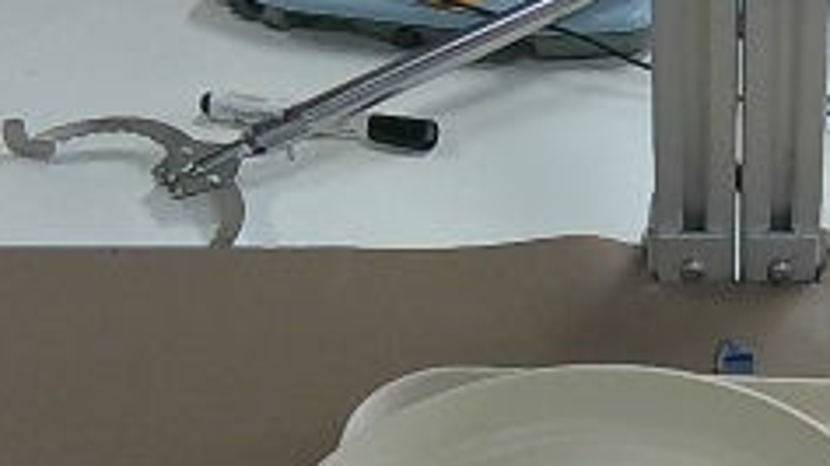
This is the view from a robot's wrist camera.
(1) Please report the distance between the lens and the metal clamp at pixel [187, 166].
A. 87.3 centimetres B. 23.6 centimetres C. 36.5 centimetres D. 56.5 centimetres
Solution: A
